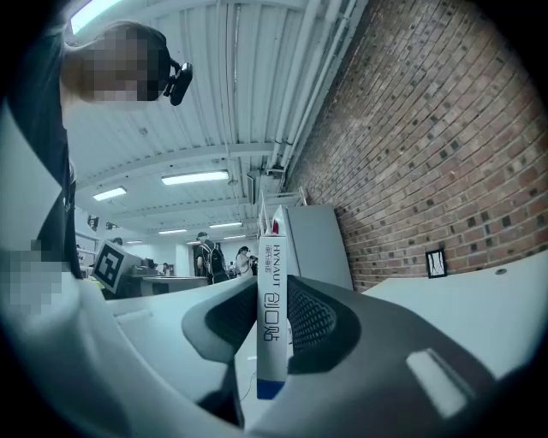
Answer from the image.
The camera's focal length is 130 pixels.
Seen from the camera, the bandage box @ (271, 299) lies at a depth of 94 millimetres.
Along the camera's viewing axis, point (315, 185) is 1644 millimetres out.
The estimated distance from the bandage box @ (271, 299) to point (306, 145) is 2017 millimetres.
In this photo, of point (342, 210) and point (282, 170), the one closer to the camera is point (342, 210).
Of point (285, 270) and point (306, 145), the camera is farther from point (306, 145).
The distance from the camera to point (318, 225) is 1147 millimetres.
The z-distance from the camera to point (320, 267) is 1017 millimetres.
